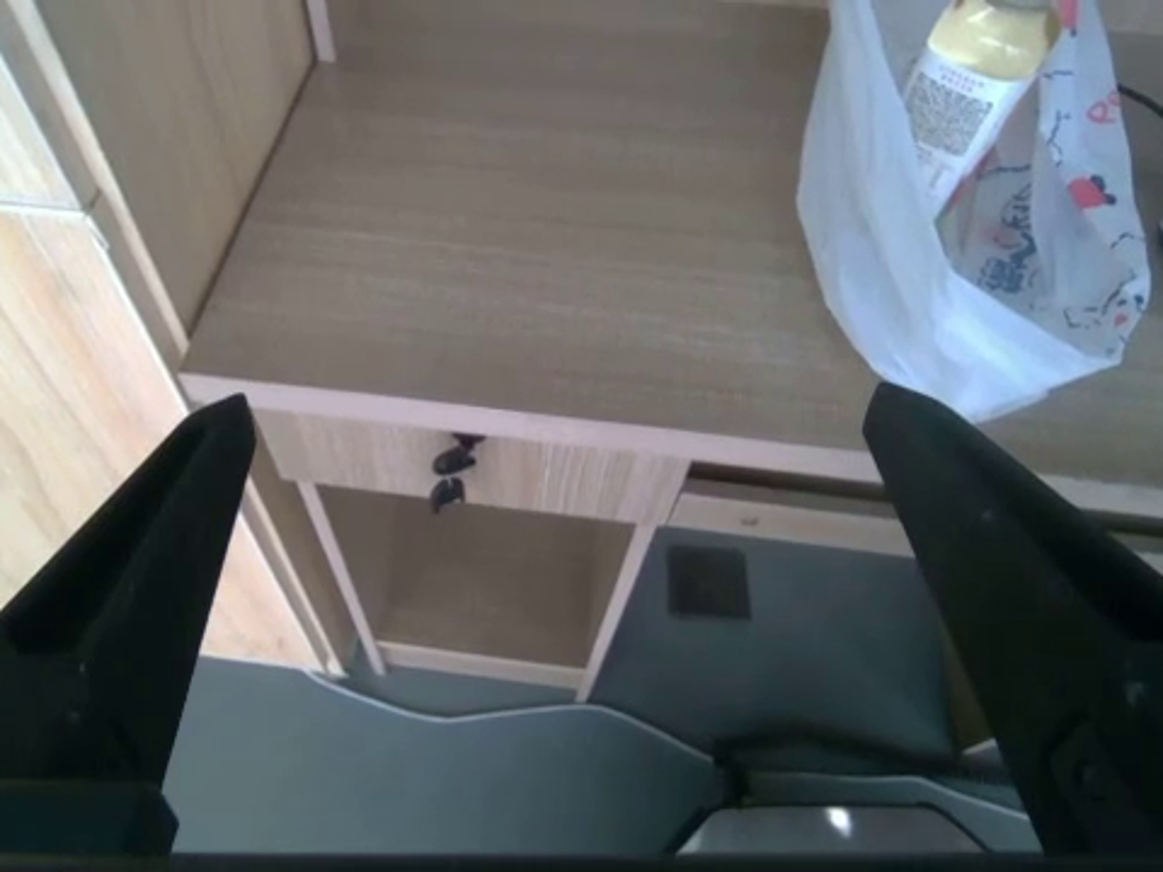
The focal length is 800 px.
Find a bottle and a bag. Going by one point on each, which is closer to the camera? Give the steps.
Bottle: at (970, 105), depth ≈ 46.6 cm
Bag: at (984, 303), depth ≈ 39.1 cm
Depths: 39.1 < 46.6
Closer to the camera: bag
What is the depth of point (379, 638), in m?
0.999
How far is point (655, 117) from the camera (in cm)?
62.5
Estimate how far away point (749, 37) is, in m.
0.692
